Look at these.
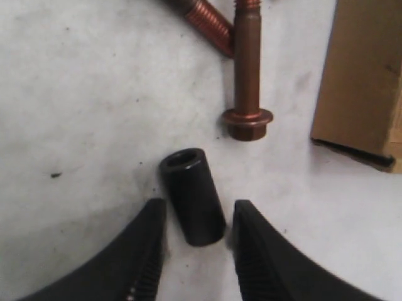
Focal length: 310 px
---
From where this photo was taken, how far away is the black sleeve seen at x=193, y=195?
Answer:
109 millimeters
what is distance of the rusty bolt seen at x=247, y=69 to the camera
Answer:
112 millimeters
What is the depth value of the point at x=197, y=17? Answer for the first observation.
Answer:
106 millimeters
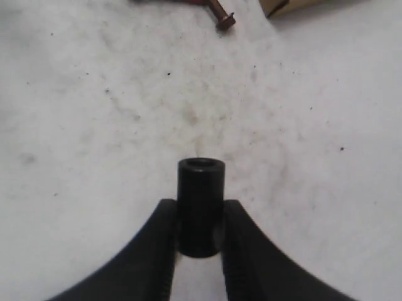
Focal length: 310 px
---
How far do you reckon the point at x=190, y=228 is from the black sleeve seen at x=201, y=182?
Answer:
18 millimeters
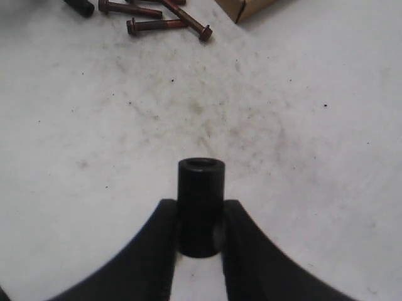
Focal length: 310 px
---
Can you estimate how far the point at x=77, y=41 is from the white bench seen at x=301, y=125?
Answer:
275 millimeters
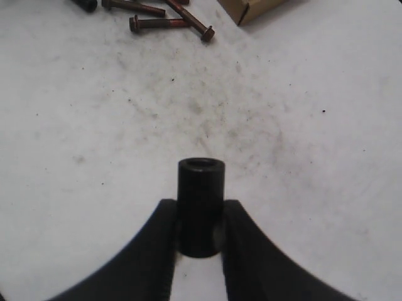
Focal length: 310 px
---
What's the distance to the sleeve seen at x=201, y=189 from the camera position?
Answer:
109 millimeters
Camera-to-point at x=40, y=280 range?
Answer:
277 millimeters
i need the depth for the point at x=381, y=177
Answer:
353 millimeters
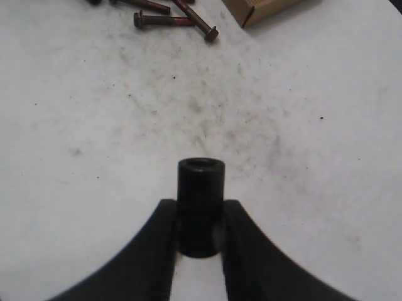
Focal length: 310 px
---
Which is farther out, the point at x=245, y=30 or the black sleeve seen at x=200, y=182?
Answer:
The point at x=245, y=30
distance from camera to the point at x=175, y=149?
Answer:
329 millimeters
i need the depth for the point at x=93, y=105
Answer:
327 millimeters
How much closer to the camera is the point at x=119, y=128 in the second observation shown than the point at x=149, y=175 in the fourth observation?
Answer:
58 millimeters
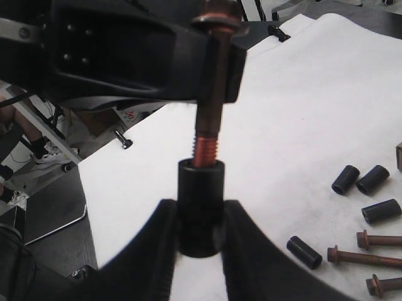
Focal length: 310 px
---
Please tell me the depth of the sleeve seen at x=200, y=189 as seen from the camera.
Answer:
107 millimeters
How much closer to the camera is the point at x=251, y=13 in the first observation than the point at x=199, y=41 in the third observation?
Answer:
268 millimeters
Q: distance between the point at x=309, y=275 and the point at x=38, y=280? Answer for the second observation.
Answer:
236 millimeters
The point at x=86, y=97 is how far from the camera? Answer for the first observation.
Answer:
101 millimeters
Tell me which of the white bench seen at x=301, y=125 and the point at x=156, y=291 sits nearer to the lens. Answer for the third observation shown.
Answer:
The point at x=156, y=291
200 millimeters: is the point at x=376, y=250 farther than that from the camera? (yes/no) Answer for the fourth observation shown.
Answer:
Yes
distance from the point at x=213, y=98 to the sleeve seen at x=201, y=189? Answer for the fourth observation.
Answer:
253 millimeters
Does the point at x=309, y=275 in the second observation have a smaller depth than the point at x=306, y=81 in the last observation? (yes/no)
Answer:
Yes
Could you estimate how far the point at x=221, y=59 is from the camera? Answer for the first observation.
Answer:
121 millimeters
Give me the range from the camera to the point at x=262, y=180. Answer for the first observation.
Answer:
142 millimeters
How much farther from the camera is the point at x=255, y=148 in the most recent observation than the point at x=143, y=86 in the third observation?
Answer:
123 millimeters
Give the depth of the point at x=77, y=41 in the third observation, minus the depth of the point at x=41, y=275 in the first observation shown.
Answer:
251 millimeters
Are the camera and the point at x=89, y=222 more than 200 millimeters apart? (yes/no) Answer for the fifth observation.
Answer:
Yes
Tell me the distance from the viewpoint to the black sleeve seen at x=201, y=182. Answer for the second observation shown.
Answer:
109 millimeters
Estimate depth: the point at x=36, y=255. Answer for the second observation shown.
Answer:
237 millimeters
